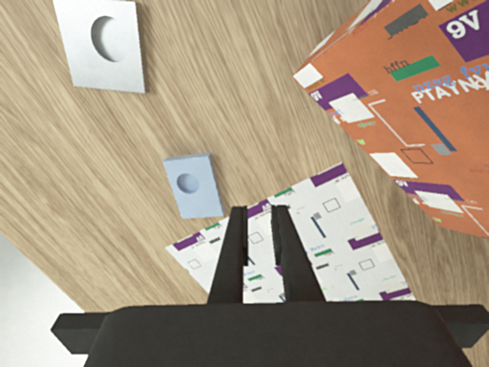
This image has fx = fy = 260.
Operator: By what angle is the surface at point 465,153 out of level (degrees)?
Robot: 59°
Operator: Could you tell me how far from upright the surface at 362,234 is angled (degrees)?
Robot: 90°
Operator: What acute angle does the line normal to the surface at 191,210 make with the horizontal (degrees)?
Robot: 90°
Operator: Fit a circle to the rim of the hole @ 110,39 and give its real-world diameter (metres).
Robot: 0.03 metres
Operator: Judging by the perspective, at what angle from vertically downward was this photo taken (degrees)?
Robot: 30°
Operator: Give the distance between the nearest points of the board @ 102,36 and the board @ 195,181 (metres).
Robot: 0.06 metres
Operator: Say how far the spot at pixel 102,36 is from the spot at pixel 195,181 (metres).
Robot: 0.13 metres
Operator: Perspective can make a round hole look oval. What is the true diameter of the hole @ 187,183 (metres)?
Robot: 0.02 metres
